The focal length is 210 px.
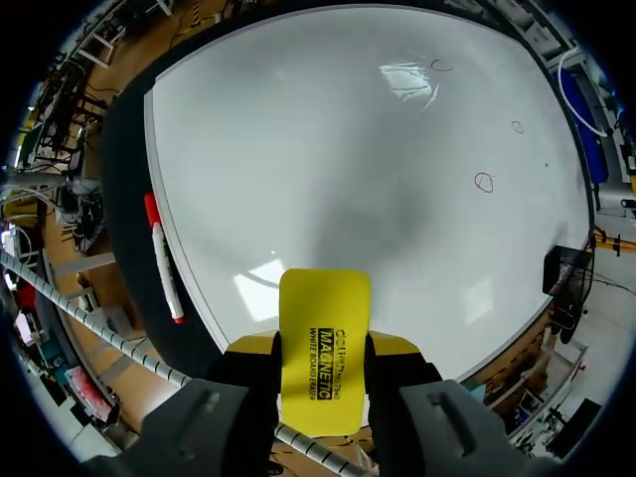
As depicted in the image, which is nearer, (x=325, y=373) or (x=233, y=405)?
(x=233, y=405)

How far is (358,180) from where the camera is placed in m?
0.181

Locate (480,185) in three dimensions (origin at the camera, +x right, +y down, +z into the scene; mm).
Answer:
(180, -66, 184)

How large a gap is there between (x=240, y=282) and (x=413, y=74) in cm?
30.0

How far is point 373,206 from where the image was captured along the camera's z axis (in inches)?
7.25

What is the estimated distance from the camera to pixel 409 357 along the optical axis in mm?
71

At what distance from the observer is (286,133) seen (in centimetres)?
17.4

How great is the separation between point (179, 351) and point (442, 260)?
1.109 ft

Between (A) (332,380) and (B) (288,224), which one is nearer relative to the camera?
(A) (332,380)

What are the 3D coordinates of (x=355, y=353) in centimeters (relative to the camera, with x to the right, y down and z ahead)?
(1.5, 5.3, 9.0)

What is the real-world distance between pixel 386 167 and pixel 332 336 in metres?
0.154

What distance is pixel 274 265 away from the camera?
0.615 feet

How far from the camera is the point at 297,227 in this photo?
184 mm

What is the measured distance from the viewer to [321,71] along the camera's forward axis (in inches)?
6.54

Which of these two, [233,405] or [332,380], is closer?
[233,405]

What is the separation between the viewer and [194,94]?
164 mm

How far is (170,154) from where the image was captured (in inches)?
6.74

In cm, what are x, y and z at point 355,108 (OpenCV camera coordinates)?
(3.1, -13.1, 17.3)

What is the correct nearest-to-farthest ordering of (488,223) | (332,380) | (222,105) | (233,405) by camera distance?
(233,405), (332,380), (222,105), (488,223)

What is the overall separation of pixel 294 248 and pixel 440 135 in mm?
193

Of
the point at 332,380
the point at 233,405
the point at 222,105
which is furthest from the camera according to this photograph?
the point at 222,105

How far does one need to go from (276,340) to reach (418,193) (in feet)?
0.575

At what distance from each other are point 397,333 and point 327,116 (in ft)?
0.756
